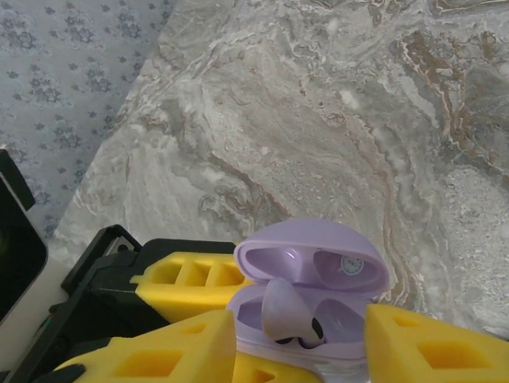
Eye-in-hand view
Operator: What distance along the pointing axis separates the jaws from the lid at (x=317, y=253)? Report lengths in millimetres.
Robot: 18
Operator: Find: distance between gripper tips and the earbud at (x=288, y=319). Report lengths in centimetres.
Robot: 0.8
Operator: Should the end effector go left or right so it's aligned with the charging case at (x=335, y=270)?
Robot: right
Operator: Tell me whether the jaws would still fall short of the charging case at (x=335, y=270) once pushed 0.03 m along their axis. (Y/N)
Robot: N.
